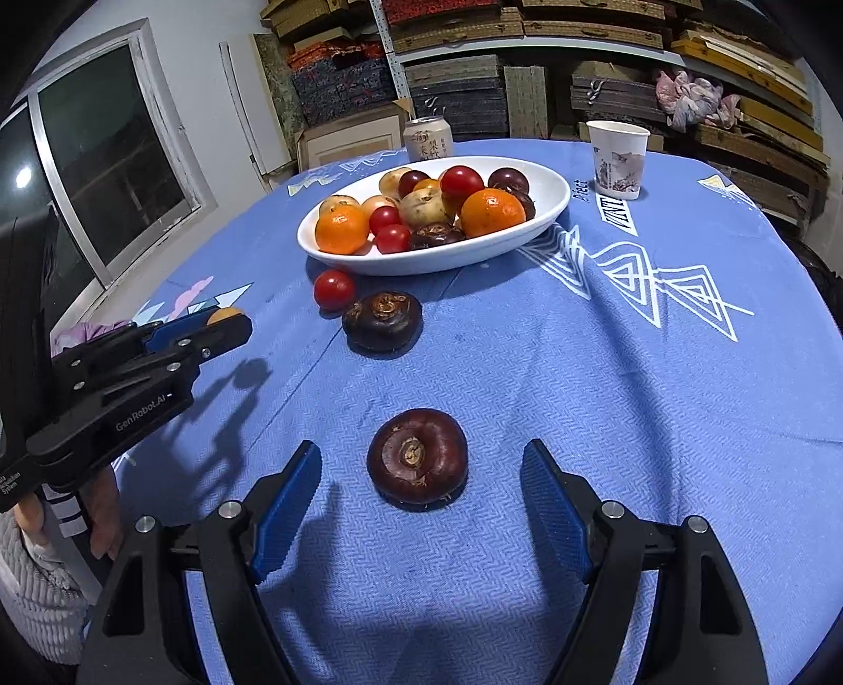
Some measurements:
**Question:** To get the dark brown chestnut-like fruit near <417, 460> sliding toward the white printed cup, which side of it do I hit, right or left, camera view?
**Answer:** left

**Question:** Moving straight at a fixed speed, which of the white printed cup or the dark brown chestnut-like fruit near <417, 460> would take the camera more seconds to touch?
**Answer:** the white printed cup

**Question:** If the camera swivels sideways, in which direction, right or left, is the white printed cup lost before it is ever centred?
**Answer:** left

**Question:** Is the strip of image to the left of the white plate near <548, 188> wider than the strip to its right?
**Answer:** yes

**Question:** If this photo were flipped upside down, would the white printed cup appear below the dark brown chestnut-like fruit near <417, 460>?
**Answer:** yes

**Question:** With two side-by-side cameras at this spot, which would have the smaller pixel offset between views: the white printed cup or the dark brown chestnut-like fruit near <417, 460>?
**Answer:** the white printed cup

